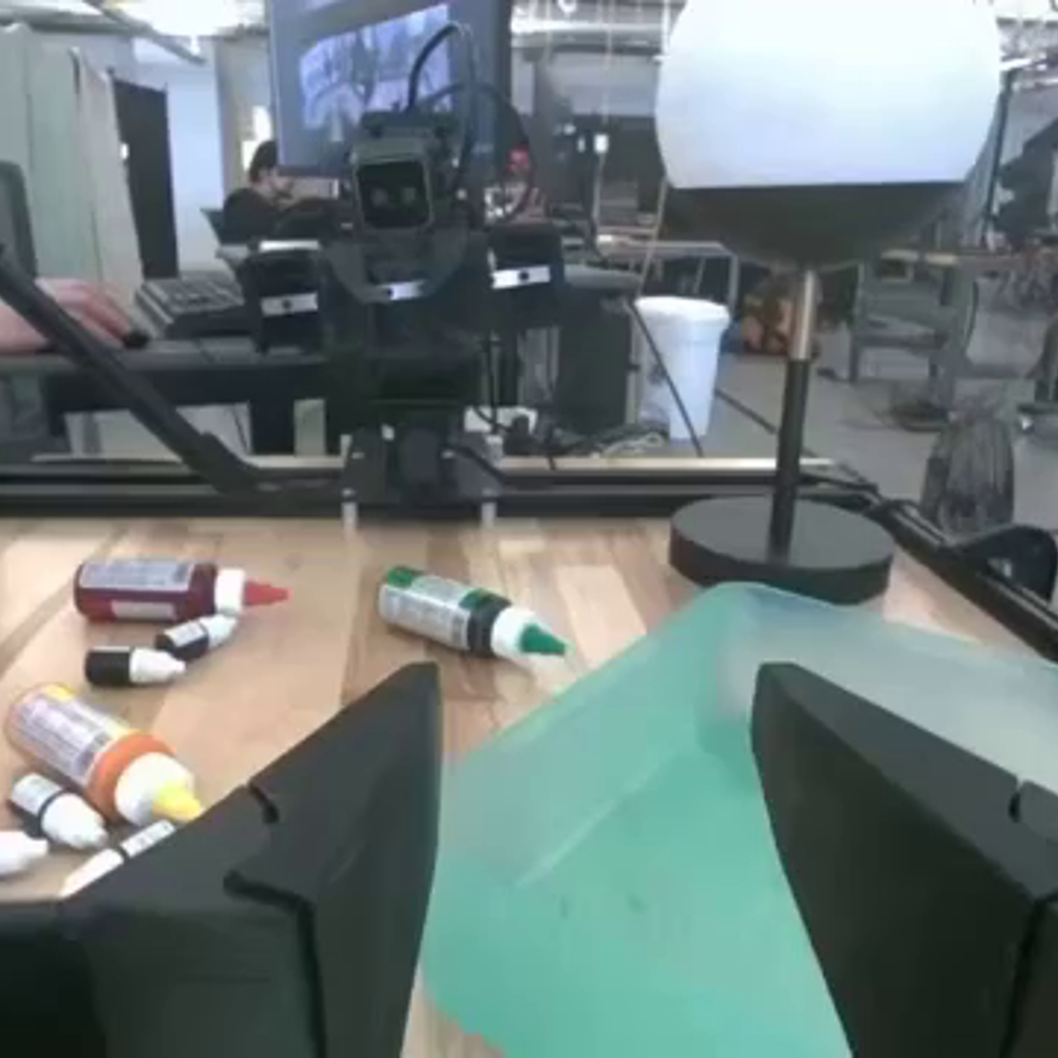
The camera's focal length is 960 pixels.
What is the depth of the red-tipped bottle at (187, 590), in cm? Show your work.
Real size ≈ 11.8 cm
Edge pixels: (74, 590), (283, 590)
Size in the image = 283 − 74 = 209 px
Distance = focal length × real size / size in the image = 960 × 11.8 / 209 = 54.2 cm
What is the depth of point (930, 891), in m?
0.070
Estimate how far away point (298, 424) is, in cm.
115.5
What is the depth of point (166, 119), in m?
3.370
